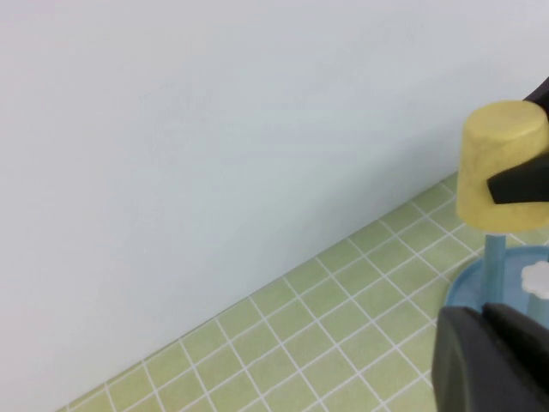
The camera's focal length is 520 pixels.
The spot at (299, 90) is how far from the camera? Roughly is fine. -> 49 centimetres.
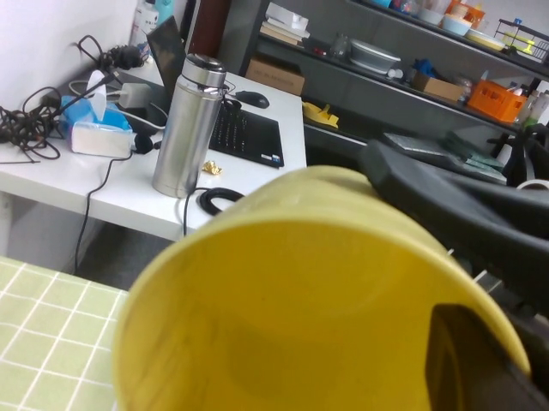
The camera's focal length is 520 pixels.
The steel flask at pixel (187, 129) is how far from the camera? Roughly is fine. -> 72 centimetres.
